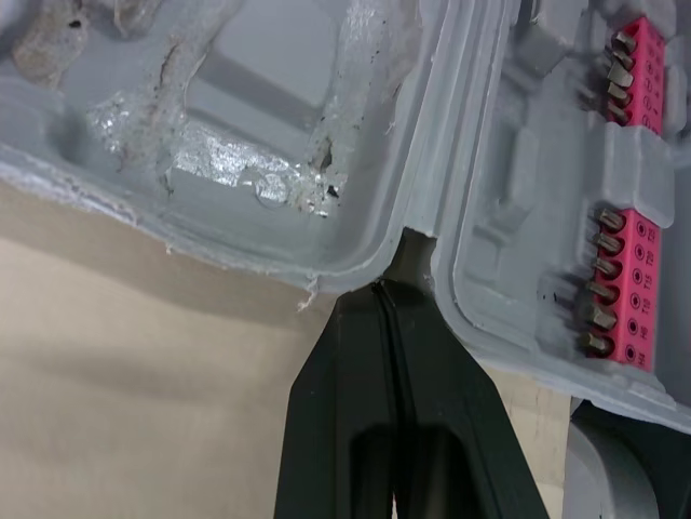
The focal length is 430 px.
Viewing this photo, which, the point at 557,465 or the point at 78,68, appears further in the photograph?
the point at 557,465

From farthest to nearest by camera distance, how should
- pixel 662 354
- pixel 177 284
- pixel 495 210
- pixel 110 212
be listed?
1. pixel 662 354
2. pixel 495 210
3. pixel 177 284
4. pixel 110 212

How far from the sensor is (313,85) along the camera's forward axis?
0.10 m

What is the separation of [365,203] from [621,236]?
0.09m

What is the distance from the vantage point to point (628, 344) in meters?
0.12

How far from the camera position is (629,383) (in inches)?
4.45

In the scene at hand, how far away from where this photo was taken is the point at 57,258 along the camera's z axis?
8.3 centimetres

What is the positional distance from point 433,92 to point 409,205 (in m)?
0.03

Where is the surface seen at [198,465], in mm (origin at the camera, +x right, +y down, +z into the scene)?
(-31, 42, 88)

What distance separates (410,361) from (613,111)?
0.423 feet

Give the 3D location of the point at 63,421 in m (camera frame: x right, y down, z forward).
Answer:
(-0.054, 0.030, 0.080)

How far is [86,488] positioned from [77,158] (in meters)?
0.06

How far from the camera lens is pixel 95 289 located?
0.09 metres

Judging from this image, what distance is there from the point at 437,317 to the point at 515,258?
0.05 meters

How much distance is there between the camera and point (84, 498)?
0.08 meters

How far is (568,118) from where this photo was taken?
137mm

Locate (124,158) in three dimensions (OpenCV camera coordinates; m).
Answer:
(-0.044, -0.021, 0.084)

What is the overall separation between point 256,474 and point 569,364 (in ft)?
0.26

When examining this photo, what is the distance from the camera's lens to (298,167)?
100 millimetres

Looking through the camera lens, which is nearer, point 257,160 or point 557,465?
point 257,160

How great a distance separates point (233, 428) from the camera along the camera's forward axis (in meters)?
0.09

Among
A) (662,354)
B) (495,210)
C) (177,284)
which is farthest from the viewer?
(662,354)
